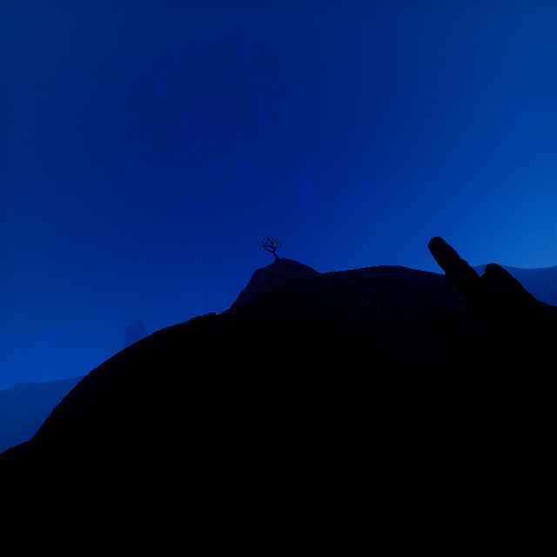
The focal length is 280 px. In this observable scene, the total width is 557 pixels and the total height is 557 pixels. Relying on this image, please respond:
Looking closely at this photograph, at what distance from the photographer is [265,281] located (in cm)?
3212

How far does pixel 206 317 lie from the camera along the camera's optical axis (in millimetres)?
10898

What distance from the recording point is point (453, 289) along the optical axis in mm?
21469

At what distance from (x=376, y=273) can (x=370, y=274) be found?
52cm

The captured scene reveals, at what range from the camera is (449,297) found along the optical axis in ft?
68.1

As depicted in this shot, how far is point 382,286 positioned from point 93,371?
66.9 feet

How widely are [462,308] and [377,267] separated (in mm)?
8200

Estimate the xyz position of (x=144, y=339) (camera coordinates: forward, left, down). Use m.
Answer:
(10.08, 4.87, 2.22)

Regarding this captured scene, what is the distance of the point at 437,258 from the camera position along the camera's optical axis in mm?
5230

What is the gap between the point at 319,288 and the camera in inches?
803

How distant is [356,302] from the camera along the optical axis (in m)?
20.2

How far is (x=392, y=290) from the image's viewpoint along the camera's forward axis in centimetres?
2262

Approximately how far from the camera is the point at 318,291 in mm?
19531

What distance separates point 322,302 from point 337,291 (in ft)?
10.0

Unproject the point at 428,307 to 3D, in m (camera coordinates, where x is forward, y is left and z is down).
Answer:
(20.28, -10.93, 2.12)

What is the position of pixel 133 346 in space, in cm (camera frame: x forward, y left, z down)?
(995, 518, 244)
